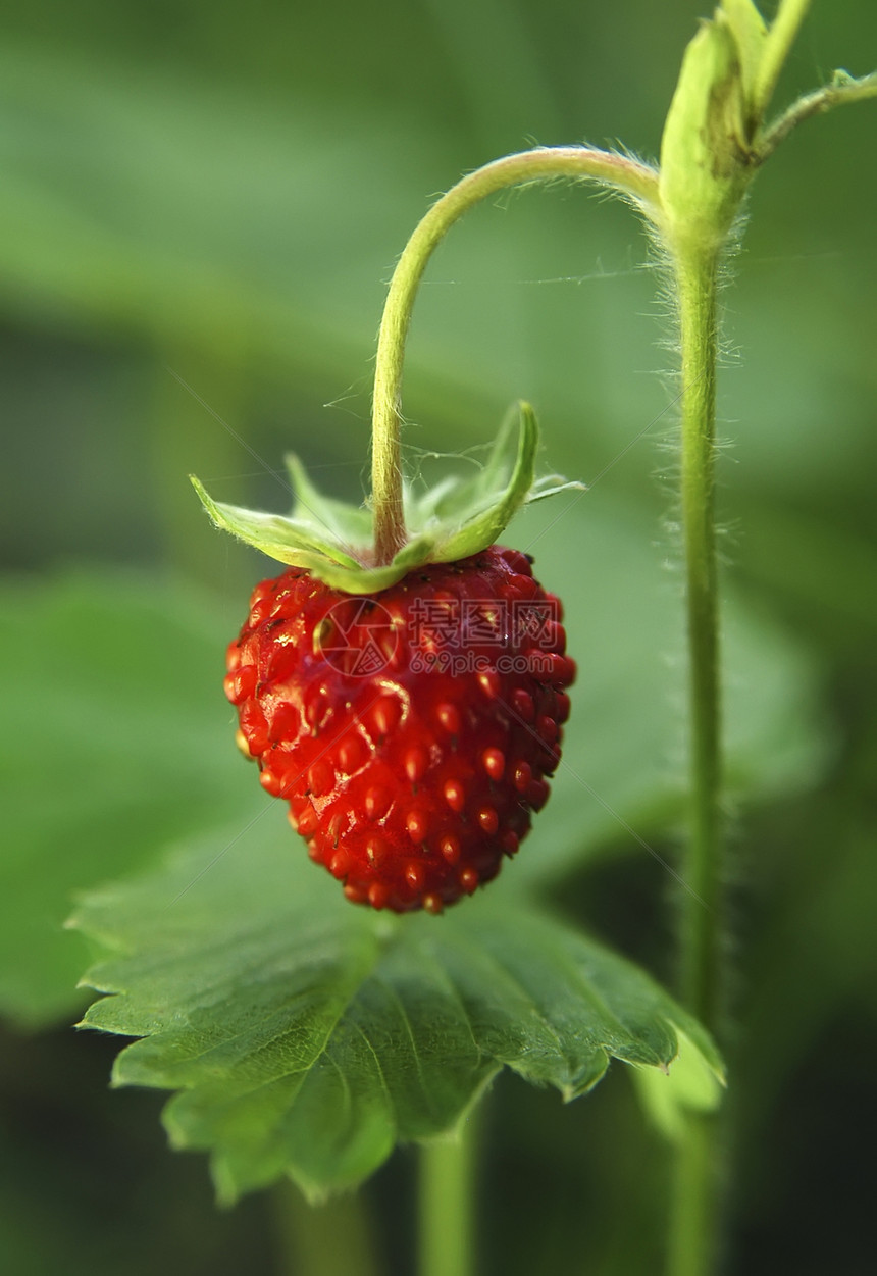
(1) Jaw opening for the red strawberry at pixel [407, 721]? Measure in mm.
Solution: 14 millimeters
(2) what is distance between the fuzzy green stalk at pixel [703, 625] and the green leaf at pixel [348, 1010]
Measure in mm.
Solution: 23 millimeters
(3) The curved stem at pixel [410, 281] — how wide is it in reality? Measure in mm.
Solution: 1 millimeter
(4) What's the as-the-crow-flies distance from the red strawberry at pixel [407, 721] to the green sepal at pixel [425, 514]? Measure in mm.
Solution: 11 millimeters
(5) If you measured the green sepal at pixel [425, 514] with a tape, what would you get along its longest side? Measure in mm.
Solution: 15 millimeters
